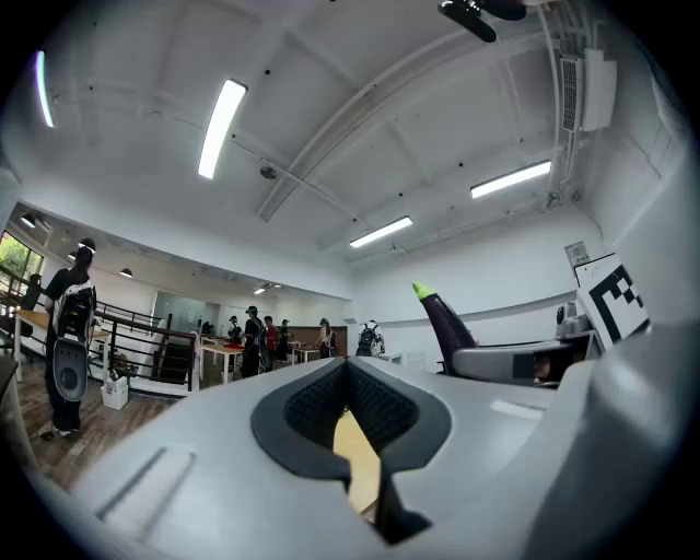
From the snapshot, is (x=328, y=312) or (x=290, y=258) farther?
(x=328, y=312)

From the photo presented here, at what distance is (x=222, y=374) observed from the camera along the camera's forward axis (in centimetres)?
270.5

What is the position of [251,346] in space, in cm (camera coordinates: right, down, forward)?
(-197.8, 140.7, 294.9)

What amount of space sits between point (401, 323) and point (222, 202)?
471.1 centimetres

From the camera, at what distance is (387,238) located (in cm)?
392.8

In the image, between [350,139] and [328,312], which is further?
[328,312]

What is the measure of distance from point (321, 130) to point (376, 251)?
3089 mm

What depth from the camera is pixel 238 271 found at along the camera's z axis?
2709 mm

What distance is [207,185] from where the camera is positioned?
7.791 feet

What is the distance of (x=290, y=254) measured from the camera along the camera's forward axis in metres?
3.616

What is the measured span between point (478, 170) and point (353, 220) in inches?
100.01

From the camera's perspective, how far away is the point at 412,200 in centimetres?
279.0

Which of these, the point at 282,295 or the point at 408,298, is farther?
the point at 282,295

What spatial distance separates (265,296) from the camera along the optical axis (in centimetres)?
612.3

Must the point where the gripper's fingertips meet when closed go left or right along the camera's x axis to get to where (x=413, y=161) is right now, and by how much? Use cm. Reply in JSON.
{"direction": "right", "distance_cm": 100.6}

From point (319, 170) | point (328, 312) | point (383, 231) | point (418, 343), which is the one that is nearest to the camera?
point (319, 170)

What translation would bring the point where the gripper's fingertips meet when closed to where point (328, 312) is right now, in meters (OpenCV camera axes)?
(-0.686, 1.172, 5.576)

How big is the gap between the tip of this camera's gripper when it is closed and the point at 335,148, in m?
2.537

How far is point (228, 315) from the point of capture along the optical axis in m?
5.125

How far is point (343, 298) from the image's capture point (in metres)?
4.584

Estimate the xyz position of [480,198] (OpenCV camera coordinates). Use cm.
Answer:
(251.1, -149.8, 245.6)

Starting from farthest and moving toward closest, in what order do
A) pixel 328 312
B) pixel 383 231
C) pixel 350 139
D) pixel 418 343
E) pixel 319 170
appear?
pixel 328 312 → pixel 418 343 → pixel 383 231 → pixel 319 170 → pixel 350 139

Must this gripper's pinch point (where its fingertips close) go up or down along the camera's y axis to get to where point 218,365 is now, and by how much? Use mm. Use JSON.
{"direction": "down", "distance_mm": 2419}

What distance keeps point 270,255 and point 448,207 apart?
3745mm

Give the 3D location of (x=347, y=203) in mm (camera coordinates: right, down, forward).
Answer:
(-15, -1429, 3048)

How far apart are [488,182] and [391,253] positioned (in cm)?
271.7

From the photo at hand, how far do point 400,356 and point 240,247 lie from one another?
13.631 feet
